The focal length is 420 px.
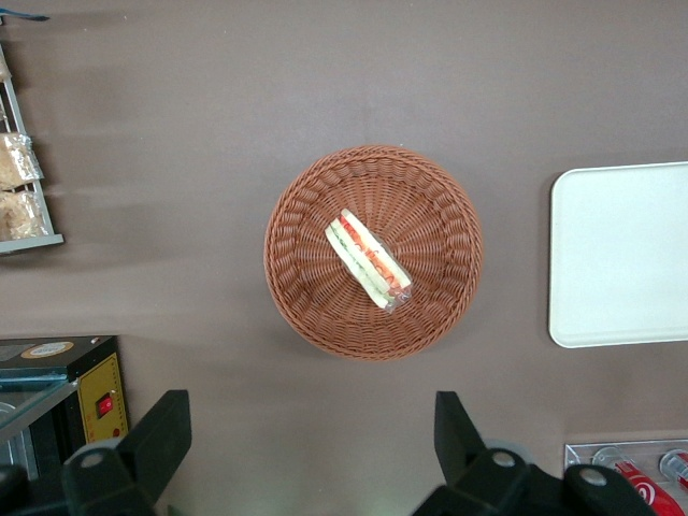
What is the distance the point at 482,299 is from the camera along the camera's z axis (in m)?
0.625

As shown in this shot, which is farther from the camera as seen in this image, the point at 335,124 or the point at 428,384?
the point at 428,384

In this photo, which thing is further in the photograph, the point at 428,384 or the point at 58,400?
the point at 428,384

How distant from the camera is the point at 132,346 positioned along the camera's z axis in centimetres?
64.2

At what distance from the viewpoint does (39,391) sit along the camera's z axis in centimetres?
51.2

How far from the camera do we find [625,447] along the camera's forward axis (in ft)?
2.175

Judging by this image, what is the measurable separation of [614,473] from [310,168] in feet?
1.591

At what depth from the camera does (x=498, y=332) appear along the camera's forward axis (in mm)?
634

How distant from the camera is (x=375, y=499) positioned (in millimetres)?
684

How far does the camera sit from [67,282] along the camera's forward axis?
24.61 inches

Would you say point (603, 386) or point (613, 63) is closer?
point (613, 63)

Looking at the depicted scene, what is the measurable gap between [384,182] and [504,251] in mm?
206

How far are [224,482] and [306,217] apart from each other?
1.499 ft

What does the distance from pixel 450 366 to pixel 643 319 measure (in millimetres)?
297

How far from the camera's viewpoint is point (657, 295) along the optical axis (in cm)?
61.9

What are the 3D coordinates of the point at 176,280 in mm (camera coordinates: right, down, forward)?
(-255, 25, 623)

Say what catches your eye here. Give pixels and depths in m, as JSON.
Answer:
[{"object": "basket", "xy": [373, 331], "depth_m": 0.616}]

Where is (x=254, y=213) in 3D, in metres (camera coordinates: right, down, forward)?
(-0.135, -0.073, 0.605)
